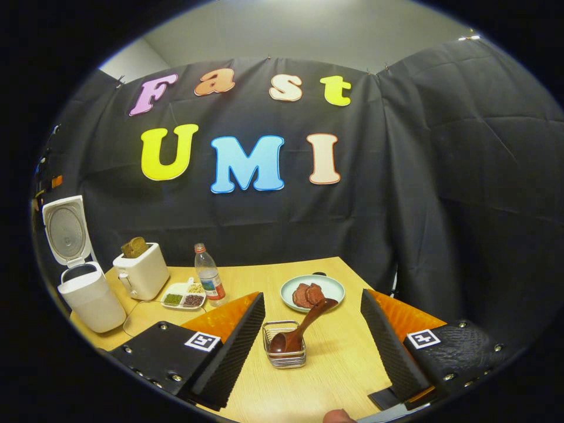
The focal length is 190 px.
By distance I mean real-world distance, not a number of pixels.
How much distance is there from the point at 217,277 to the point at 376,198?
0.816 metres

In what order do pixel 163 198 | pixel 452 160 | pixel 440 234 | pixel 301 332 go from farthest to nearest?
pixel 163 198 → pixel 440 234 → pixel 452 160 → pixel 301 332

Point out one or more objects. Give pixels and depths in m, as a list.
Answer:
- wooden spoon (301, 326): 0.279 m
- chopstick holder (285, 352): 0.250 m

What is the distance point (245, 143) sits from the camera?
2.780ft

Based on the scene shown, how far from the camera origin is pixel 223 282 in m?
0.634

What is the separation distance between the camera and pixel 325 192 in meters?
0.914

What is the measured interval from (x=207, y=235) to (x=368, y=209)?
32.45 inches

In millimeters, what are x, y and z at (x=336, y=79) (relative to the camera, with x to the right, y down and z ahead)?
(297, -953, 872)

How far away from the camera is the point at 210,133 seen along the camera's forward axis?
81.3cm

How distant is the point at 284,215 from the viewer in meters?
0.907

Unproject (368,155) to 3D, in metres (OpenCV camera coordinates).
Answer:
(0.441, -0.337, 0.881)

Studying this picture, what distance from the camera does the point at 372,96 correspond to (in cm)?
86.4

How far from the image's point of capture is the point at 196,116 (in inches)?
30.81

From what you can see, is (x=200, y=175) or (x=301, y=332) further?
(x=200, y=175)

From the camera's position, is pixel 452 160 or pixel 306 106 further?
pixel 306 106

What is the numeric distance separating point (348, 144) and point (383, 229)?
1.770ft

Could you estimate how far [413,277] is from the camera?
2.193ft

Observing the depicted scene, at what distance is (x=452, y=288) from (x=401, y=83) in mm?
1308
